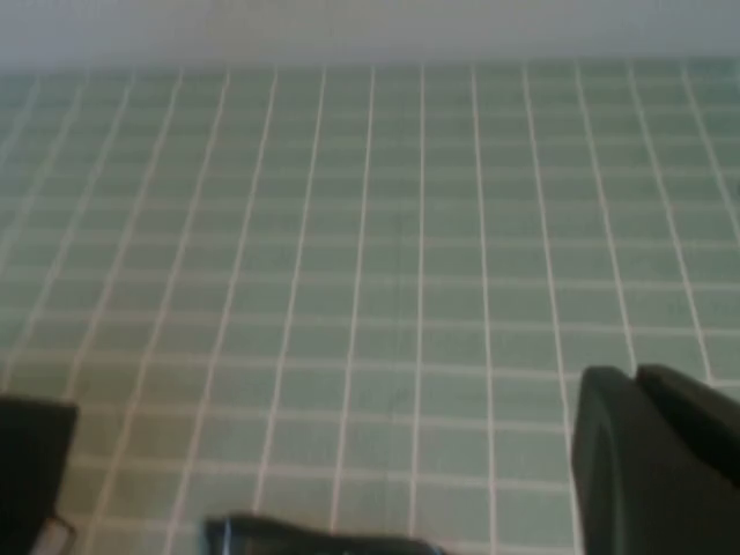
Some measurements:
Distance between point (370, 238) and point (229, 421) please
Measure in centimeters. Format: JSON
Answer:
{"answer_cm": 20.6}
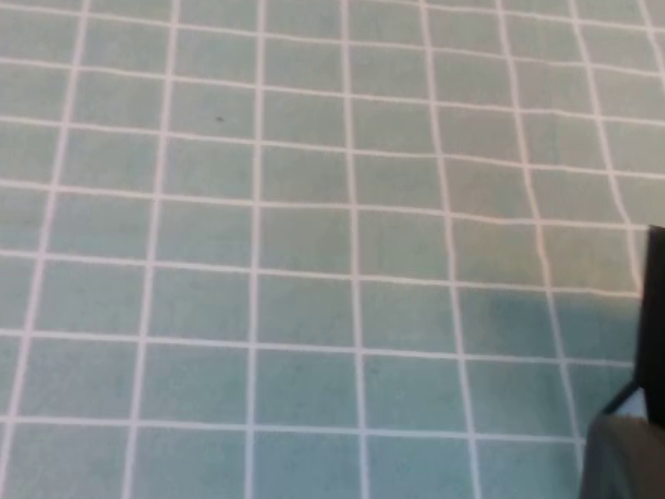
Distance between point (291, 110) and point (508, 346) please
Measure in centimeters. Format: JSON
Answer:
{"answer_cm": 17.0}
